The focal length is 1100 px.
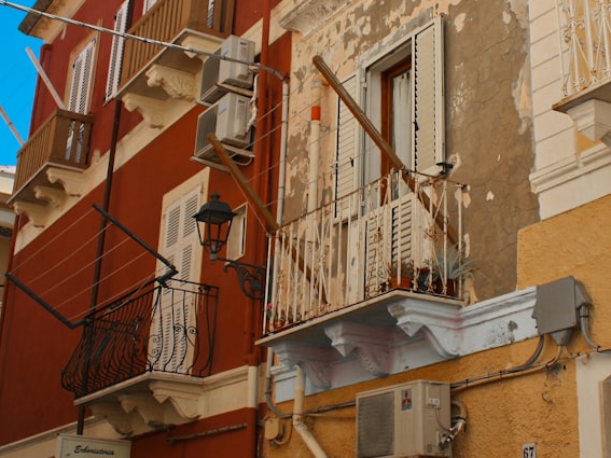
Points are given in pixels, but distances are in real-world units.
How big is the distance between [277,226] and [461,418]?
3031 mm

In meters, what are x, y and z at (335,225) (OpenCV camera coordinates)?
(0.29, -0.03, 10.56)

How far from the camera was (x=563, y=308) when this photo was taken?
24.5 ft

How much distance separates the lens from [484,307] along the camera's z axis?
326 inches

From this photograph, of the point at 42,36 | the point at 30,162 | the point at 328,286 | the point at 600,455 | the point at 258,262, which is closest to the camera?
the point at 600,455

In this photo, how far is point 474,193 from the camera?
8.78 meters

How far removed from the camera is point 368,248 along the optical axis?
948 centimetres

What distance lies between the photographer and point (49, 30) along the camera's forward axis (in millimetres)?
21721

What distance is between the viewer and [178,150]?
1414 cm

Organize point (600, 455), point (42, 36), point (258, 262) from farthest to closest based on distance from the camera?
point (42, 36)
point (258, 262)
point (600, 455)

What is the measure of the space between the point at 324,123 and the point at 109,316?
4.13 m

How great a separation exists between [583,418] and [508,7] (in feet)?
11.6

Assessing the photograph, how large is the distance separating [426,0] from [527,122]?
222cm

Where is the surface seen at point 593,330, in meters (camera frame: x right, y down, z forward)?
(1.92, 0.68, 7.27)

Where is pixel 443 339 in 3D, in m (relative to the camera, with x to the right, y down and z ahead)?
(1.06, 0.85, 8.44)

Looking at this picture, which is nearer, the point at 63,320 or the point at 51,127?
the point at 63,320

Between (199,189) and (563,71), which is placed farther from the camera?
(199,189)

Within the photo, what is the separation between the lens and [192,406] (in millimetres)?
11971

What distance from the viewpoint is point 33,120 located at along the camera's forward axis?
21730mm

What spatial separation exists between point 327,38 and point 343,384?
381cm

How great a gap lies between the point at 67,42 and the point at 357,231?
12.4 meters

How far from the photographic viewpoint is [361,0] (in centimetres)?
1115

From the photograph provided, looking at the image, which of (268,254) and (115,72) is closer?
(268,254)
